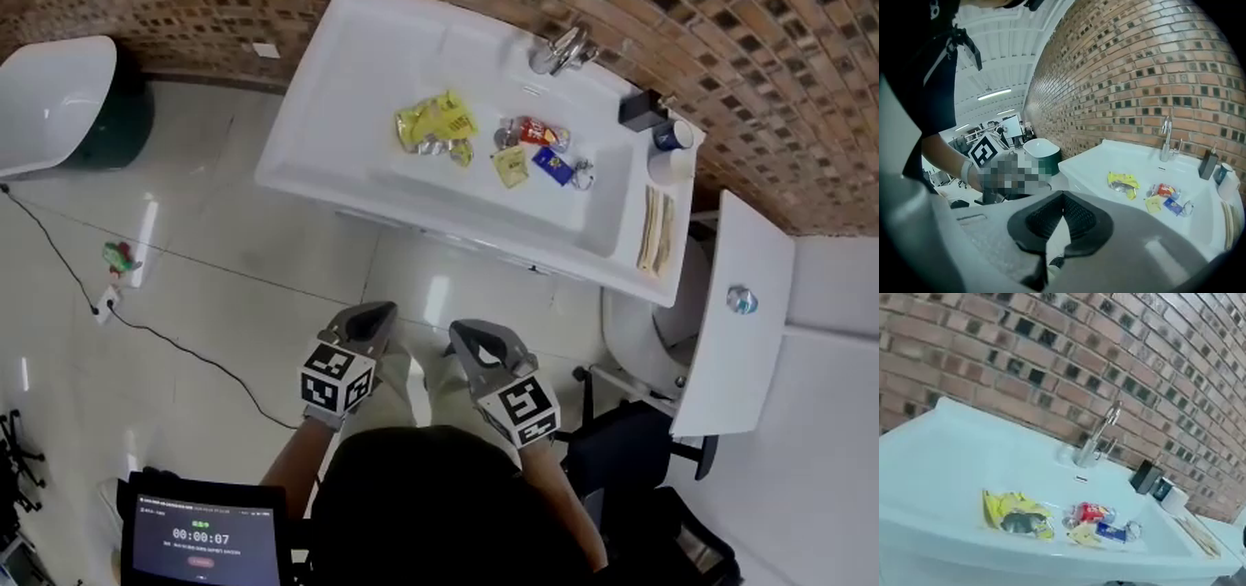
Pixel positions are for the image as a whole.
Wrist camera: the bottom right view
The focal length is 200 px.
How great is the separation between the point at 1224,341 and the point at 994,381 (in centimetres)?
92.0

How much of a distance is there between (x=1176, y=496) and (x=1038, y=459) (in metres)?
0.549

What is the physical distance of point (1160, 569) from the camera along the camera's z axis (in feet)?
1.021

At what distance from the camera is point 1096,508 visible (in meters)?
0.628

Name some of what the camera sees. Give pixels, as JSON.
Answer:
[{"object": "cabinet door", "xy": [941, 582]}]

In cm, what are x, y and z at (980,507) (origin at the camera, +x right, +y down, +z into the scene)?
(-19.5, 14.6, 45.1)

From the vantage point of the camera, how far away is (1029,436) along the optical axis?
71.2 cm

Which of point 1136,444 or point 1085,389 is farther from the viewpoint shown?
point 1136,444

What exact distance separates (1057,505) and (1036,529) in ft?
0.486

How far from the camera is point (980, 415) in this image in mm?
687

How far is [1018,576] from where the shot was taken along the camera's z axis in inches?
12.61

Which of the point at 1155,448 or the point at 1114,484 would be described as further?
the point at 1155,448

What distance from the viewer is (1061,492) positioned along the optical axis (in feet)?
2.113

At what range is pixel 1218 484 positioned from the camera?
929 mm

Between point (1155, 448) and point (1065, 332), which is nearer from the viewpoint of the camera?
point (1065, 332)

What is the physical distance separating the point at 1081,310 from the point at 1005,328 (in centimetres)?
23.7

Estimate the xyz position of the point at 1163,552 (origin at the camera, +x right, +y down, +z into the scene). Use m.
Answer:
(0.311, 0.357, 0.512)

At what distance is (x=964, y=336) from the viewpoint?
24.60 inches
